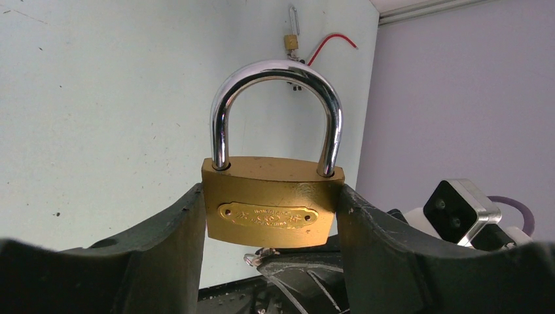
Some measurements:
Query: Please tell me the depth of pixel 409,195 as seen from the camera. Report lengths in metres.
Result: 0.746m or so.
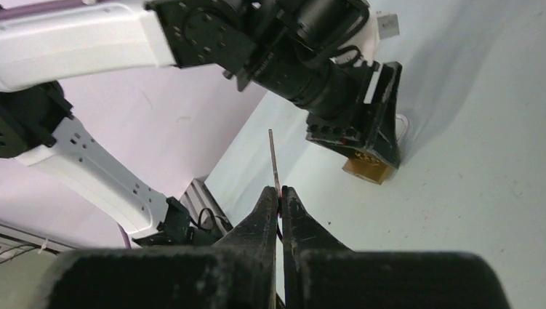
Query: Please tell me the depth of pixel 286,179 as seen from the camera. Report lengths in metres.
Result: 0.538m or so.
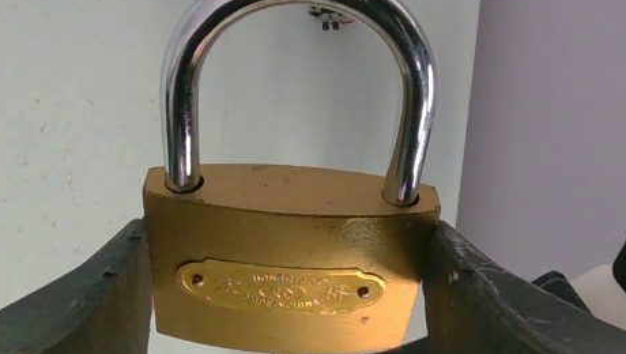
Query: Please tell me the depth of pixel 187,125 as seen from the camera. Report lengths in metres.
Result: 0.121m or so.
